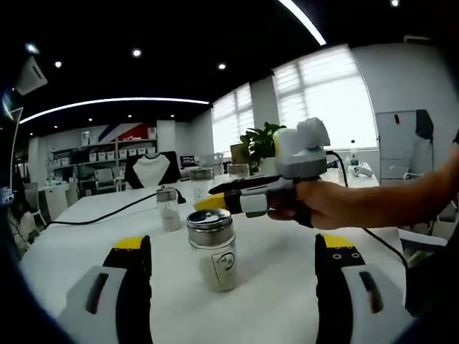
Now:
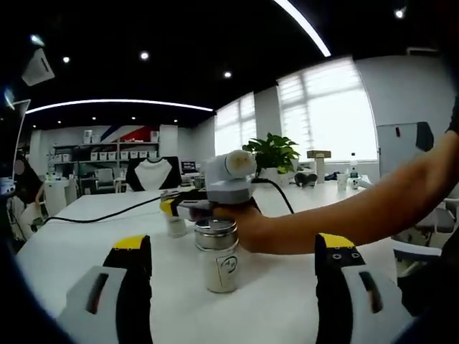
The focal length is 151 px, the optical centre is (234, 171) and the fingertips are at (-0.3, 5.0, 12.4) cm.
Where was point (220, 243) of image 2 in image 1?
[215, 238]
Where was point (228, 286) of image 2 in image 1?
[226, 284]
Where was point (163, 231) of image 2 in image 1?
[162, 227]
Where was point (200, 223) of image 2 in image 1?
[192, 217]
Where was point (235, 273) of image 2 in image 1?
[233, 270]
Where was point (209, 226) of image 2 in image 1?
[202, 221]
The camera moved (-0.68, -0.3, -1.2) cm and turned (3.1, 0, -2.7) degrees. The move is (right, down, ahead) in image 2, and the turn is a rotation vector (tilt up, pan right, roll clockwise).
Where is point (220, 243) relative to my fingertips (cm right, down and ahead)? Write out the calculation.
In image 1: (215, 238)
Lens distortion: small
With the camera's turn undone = (215, 238) rotated by (-3.1, 0, 2.7) degrees = (211, 247)
Shift in x = 211 - 220 = -9 px, too small to triangulate
Depth by eye: about 12.9 cm
Right of the camera: about -1.3 cm
Down from the camera: about 6.7 cm
Offset = (right, down, depth) - fingertips = (-1.3, 6.7, 12.9) - (-0.3, 5.0, 12.4) = (-1.0, 1.7, 0.5) cm
Between the fingers? maybe
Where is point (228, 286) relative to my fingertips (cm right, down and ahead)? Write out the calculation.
In image 1: (226, 284)
Lens distortion: too large to triangulate
Depth by eye: about 13.1 cm
Right of the camera: about -0.7 cm
Down from the camera: about 12.7 cm
Offset = (right, down, depth) - fingertips = (-0.7, 12.7, 13.1) - (-0.3, 5.0, 12.4) = (-0.4, 7.7, 0.7) cm
Between the fingers? no
